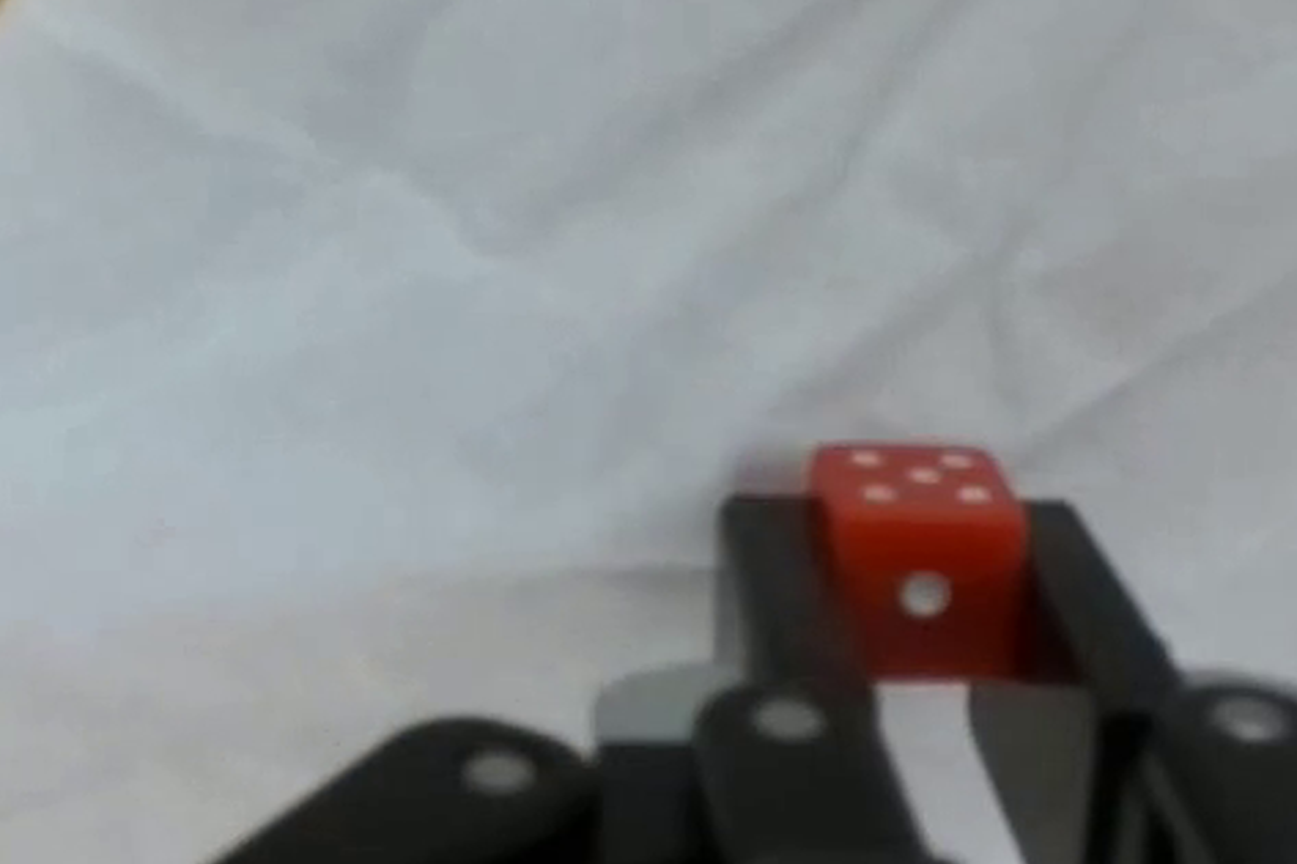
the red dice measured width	0.6 inches
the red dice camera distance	6.1 inches
